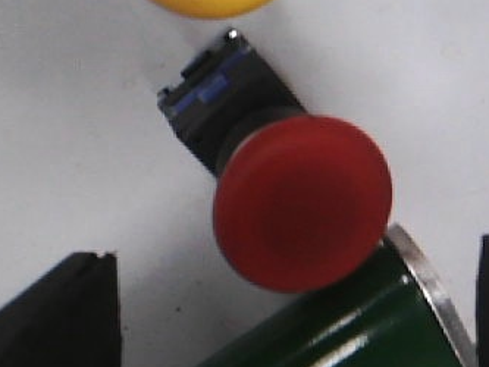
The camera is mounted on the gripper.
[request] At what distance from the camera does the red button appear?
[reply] approximately 14.5 cm
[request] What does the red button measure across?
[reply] approximately 3.7 cm
